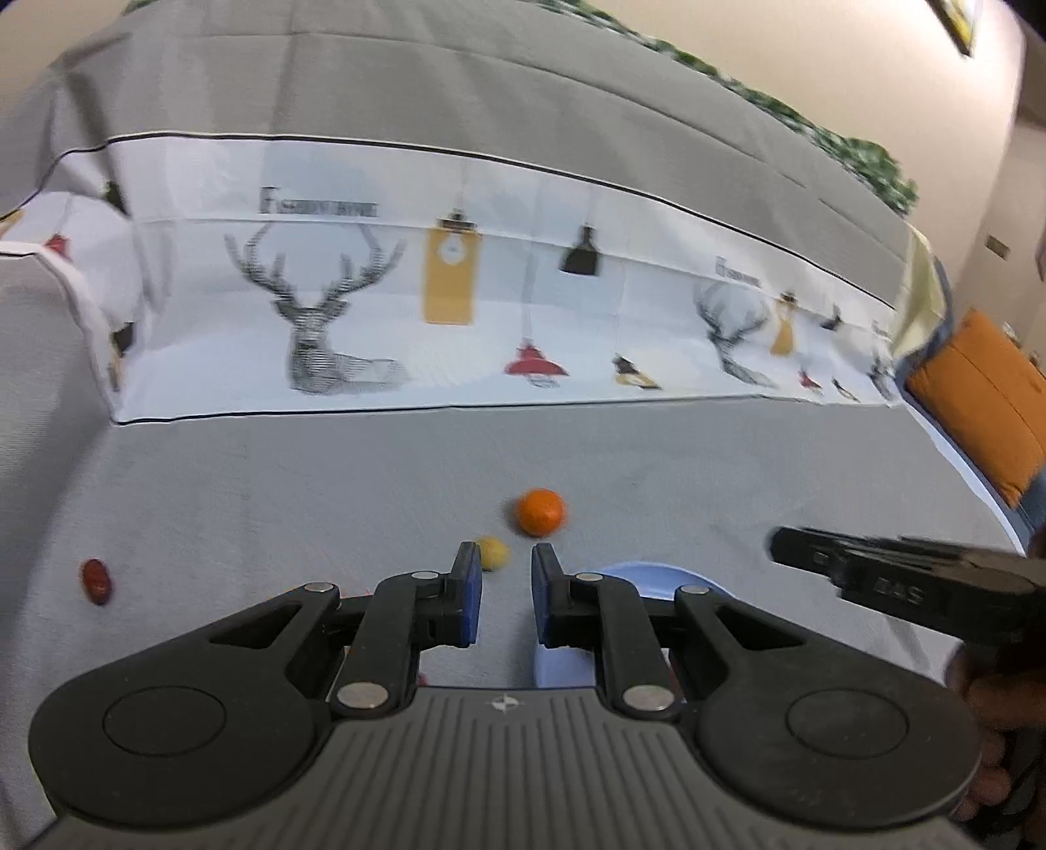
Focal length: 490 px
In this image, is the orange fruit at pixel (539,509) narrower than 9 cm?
Yes.
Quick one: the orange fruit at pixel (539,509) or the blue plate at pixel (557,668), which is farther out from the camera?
orange fruit
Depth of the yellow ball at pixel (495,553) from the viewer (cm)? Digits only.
34.8
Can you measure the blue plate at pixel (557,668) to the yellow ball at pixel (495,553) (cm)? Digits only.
9.8
